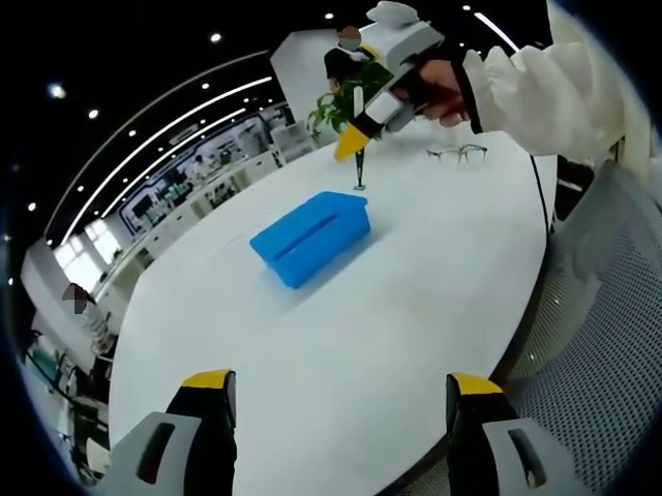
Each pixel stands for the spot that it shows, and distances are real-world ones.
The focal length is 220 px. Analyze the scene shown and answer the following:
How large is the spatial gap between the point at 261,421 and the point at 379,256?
24.3 centimetres

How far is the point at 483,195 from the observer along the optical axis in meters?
0.319

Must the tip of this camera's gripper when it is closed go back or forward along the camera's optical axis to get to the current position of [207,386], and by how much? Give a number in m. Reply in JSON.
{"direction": "back", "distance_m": 0.039}

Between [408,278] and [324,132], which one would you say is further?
[324,132]

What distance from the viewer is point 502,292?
186 mm

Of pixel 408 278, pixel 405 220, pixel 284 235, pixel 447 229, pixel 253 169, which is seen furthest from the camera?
pixel 253 169

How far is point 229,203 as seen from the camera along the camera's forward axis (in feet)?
2.859

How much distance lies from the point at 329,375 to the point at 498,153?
0.684m

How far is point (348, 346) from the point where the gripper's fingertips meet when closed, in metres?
0.093

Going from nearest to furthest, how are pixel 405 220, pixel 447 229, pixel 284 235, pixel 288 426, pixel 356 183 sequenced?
pixel 288 426, pixel 447 229, pixel 405 220, pixel 284 235, pixel 356 183

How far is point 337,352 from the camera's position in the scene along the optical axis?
0.204 m

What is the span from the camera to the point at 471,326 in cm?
17.7

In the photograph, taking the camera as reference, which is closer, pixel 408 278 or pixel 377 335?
pixel 377 335

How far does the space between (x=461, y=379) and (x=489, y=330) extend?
0.360 feet

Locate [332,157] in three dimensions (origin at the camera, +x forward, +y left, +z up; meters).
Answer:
(0.822, 0.048, 0.463)

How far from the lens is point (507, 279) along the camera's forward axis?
19.3 cm

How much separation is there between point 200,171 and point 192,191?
2.060 ft

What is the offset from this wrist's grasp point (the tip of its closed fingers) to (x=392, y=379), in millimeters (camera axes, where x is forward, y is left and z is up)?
(52, -38, -37)

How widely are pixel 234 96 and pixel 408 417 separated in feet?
20.099

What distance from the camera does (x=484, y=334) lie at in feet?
0.542

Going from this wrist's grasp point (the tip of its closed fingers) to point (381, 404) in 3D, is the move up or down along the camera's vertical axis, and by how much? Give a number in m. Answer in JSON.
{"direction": "down", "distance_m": 0.054}

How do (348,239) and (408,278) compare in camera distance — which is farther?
(348,239)

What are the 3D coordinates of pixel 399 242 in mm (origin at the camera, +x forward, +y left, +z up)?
(296, -78, 37)

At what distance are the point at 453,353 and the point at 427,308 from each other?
5.7cm

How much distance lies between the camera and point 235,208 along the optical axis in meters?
0.753

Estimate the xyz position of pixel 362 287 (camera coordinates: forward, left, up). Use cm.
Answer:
(25.7, -2.2, -2.2)

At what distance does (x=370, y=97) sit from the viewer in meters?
0.489
